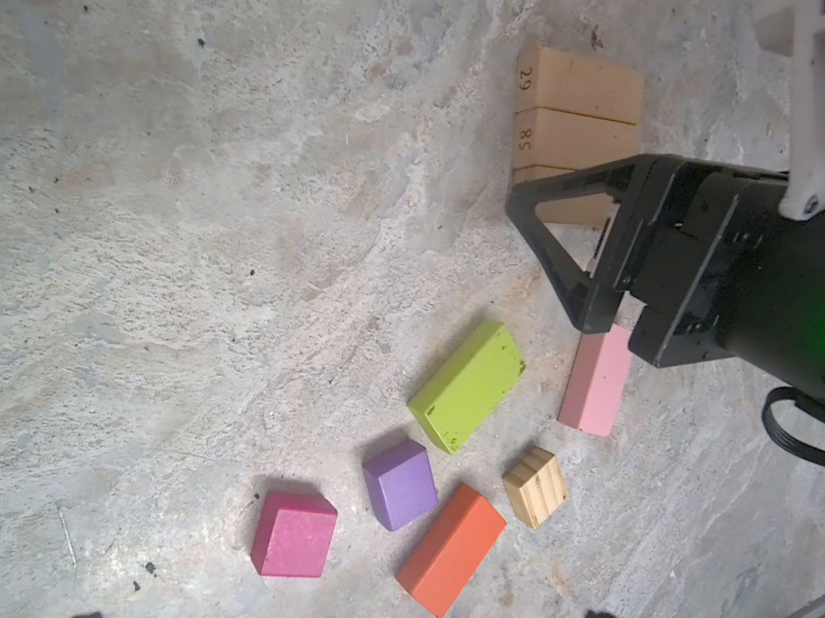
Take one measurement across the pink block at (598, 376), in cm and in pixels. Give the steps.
Real size ≈ 5.8 cm
Edges: (583, 430), (613, 326)
Size in pixels = √((613 − 583)² + (430 − 326)²) = 108 px
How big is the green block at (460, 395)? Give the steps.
Real size ≈ 6.3 cm
Edges: (426, 433), (512, 339)
Size in pixels = √((512 − 426)² + (433 − 339)²) = 127 px
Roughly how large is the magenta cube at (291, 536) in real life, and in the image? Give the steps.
Real size ≈ 3.3 cm
Edges: (257, 528), (329, 545)
Size in pixels = √((329 − 257)² + (545 − 528)²) = 74 px
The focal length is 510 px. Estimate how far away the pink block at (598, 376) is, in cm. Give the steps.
Distance = focal length × real size ÷ size in pixels = 510 × 5.8 ÷ 108 = 27.4 cm
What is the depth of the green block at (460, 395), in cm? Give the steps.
Distance = focal length × real size ÷ size in pixels = 510 × 6.3 ÷ 127 = 25.3 cm
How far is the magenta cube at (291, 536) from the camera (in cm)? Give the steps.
Distance = focal length × real size ÷ size in pixels = 510 × 3.3 ÷ 74 = 22.7 cm
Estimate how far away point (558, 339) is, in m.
0.292
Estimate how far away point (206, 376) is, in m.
0.207
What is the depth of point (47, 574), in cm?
19.3
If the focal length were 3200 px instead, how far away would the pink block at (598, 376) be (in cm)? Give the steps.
Distance = focal length × real size ÷ size in pixels = 3200 × 5.8 ÷ 108 = 171.9 cm
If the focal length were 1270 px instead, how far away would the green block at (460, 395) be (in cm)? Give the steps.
Distance = focal length × real size ÷ size in pixels = 1270 × 6.3 ÷ 127 = 63.0 cm
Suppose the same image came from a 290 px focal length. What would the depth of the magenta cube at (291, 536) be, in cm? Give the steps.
Distance = focal length × real size ÷ size in pixels = 290 × 3.3 ÷ 74 = 12.9 cm
